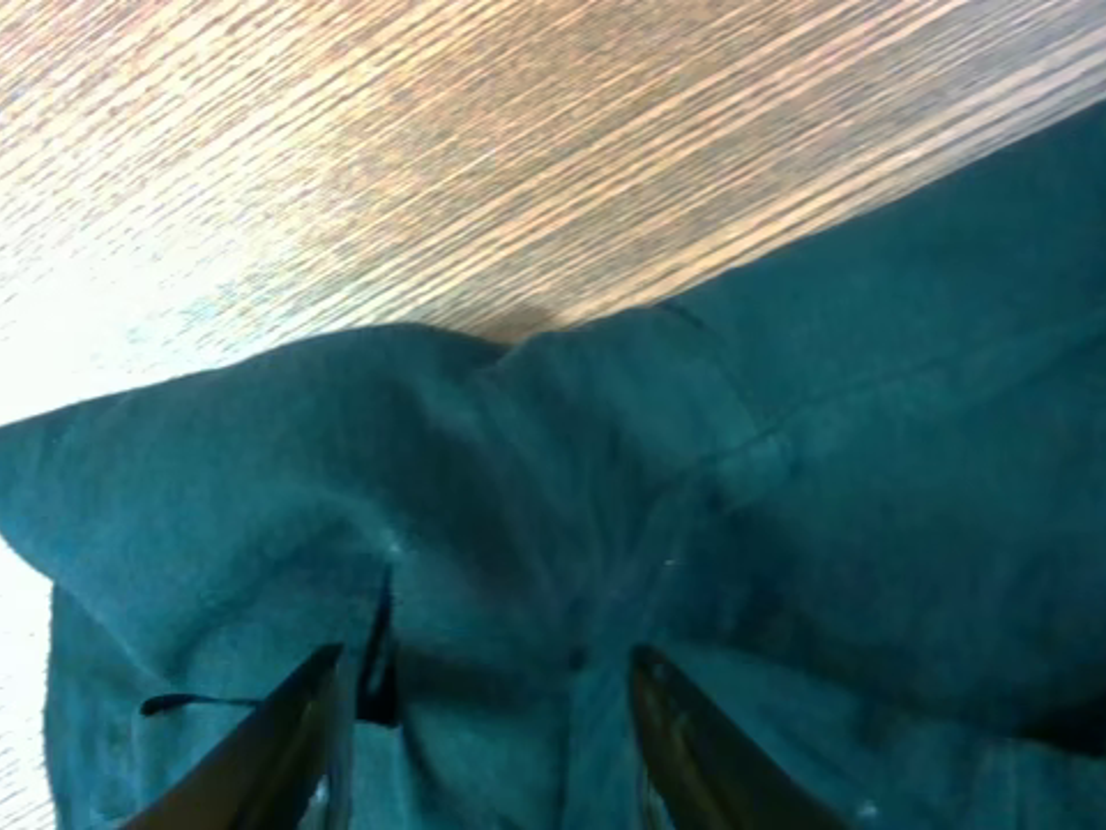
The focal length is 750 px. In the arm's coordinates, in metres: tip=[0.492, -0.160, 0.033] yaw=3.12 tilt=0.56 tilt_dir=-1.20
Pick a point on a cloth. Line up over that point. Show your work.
Cloth: pixel (851, 476)
Spot straight below the gripper: (530, 632)
Error right in the image ≈ 0.051 m
Error up in the image ≈ 0.026 m
Image right, in the arm's axes = (cos(yaw), sin(yaw)) = (cos(3.12), sin(3.12)) = (-1.000, 0.022)
Image up, in the arm's axes = (-sin(yaw), cos(yaw)) = (-0.022, -1.000)
Move = error right * image right + error up * image up = 0.051 * (-1.000, 0.022) + 0.026 * (-0.022, -1.000) = (-0.052, -0.025) m
New position = tip + move = (0.492, -0.160) + (-0.052, -0.025) = (0.440, -0.185) m
Length of the move = sqrt((-0.052)^2 + (-0.025)^2) = 0.058 m
Lined up already (within 0.02 m)? 0.058 >= 0.02, so no
